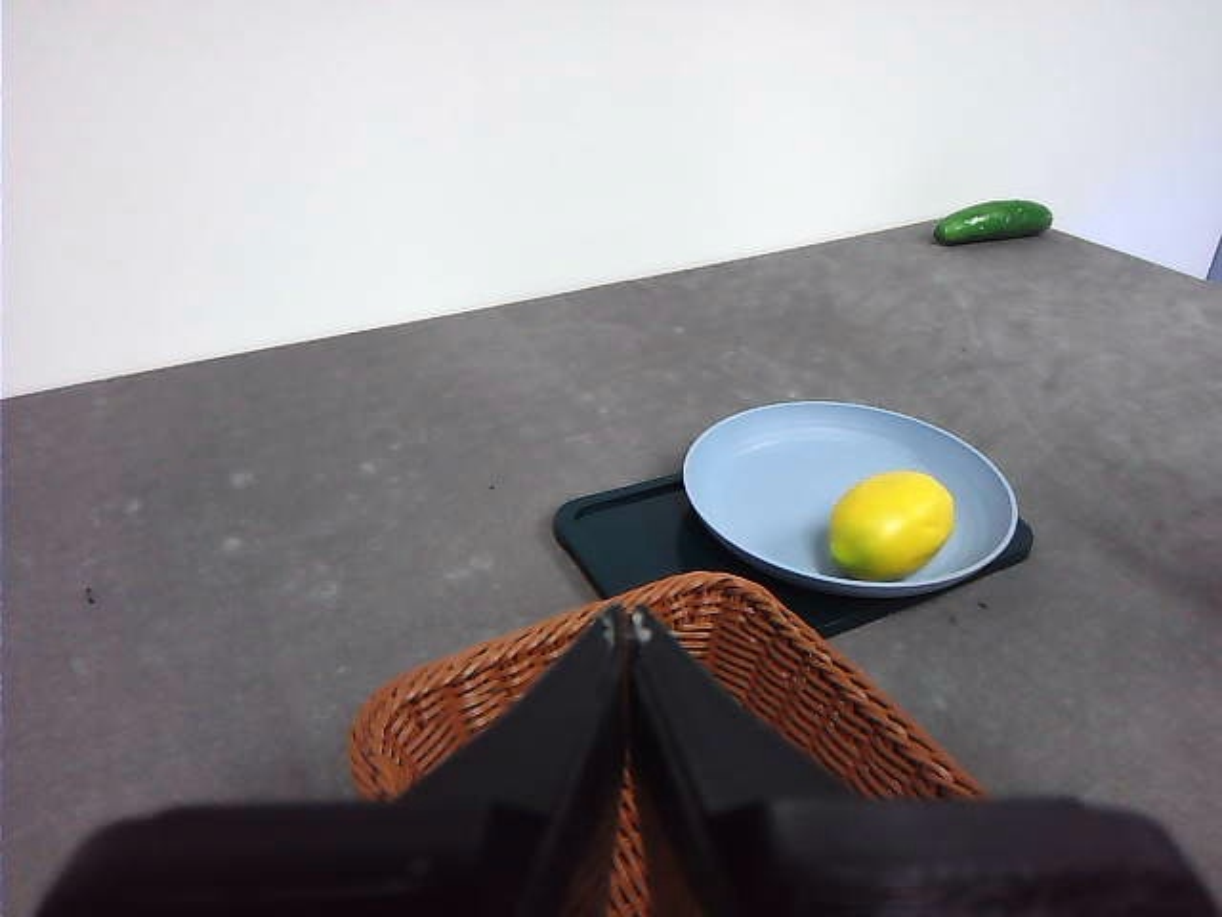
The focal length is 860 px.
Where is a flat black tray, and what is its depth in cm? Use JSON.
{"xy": [621, 545], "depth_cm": 53.1}
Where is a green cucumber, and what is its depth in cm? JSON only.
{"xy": [993, 224], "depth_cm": 101.4}
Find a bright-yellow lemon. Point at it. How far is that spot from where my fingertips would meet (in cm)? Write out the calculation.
Where the fingertips would meet: pixel (625, 635), depth ≈ 13.3 cm
Bright-yellow lemon: pixel (892, 526), depth ≈ 48.3 cm
Forward = object depth - fingertip depth = 48.3 - 13.3 = 35.0 cm
Right of the fingertips ≈ 14.9 cm
Down from the fingertips ≈ 1.0 cm
Total distance = sqrt(forward^2 + right^2 + down^2) = sqrt(35.0^2 + 14.9^2 + 1.0^2) = 38.1 cm
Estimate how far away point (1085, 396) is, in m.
0.717
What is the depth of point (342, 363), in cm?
73.2
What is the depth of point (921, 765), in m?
0.331
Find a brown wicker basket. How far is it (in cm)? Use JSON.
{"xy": [764, 660], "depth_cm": 39.4}
